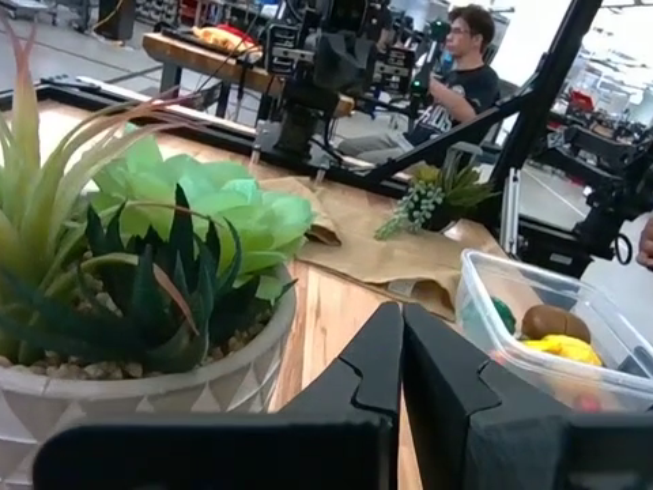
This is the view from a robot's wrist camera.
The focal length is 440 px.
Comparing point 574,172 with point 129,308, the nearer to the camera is point 129,308.
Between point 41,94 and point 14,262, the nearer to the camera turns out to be point 14,262.
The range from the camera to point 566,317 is seventeen inches.
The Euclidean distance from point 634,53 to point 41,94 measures two hundred inches.
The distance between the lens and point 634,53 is one hundred fifty-nine inches.
